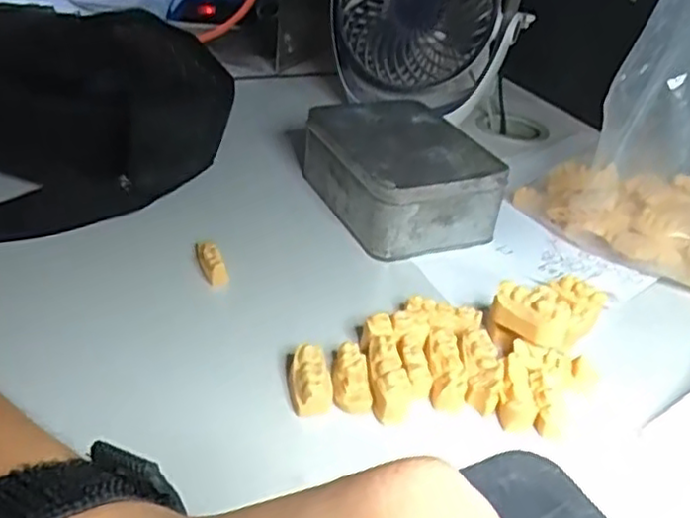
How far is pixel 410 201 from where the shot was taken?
39.6 centimetres

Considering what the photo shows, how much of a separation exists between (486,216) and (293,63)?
0.31m

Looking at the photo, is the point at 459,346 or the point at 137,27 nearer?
the point at 459,346

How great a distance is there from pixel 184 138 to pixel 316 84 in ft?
0.84

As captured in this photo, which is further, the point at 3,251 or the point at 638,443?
the point at 3,251

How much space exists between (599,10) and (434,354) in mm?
430

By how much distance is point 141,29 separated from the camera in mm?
490

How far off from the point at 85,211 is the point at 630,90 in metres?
0.32

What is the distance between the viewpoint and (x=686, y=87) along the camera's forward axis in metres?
0.38

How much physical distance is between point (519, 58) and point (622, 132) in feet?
0.90

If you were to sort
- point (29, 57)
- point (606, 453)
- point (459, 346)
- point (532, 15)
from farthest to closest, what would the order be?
point (532, 15) > point (29, 57) > point (459, 346) > point (606, 453)

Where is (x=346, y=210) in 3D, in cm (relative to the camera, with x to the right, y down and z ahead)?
(0.1, -3.1, 43.4)

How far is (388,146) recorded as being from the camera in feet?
1.41

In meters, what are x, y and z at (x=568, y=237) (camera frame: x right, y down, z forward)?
(0.148, -0.014, 0.452)

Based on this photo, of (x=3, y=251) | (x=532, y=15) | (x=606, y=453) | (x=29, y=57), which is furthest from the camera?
(x=532, y=15)

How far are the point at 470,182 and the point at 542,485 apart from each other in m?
0.18

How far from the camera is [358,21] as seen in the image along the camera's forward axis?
55.4cm

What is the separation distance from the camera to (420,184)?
394 millimetres

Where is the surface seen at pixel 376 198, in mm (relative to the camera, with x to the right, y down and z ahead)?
(18, -35, 396)

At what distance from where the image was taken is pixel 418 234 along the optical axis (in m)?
0.41

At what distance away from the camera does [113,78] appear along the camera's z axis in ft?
1.42

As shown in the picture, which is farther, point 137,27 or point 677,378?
point 137,27

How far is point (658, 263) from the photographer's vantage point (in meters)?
0.43
